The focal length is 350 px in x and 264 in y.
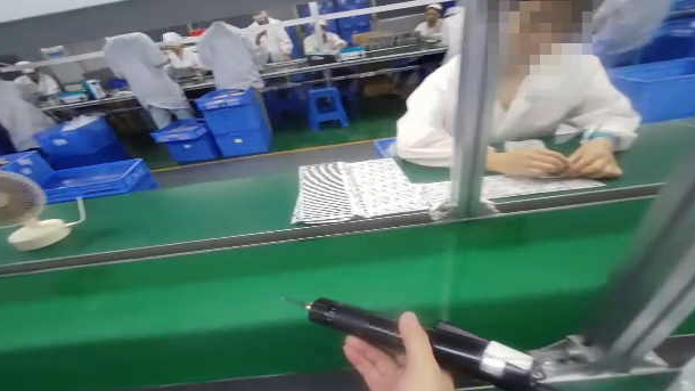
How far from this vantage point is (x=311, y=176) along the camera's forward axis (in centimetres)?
88.5

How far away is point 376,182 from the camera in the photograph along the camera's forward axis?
2.738ft

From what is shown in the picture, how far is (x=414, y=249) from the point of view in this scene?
0.596 meters

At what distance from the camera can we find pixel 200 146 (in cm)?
335.4

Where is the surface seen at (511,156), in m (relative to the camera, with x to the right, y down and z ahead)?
(0.328, -0.101, 0.754)

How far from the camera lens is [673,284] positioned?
0.854 feet

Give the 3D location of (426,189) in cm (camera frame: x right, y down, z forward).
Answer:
(16.8, -1.7, 78.4)

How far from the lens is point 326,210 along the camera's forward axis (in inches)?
28.33

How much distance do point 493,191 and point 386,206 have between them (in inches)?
8.31

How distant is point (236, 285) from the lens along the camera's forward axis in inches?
21.17

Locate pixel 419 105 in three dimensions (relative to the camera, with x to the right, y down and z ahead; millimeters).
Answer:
(176, -296, 924)

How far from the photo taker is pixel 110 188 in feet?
6.774

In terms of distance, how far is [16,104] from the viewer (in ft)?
11.458
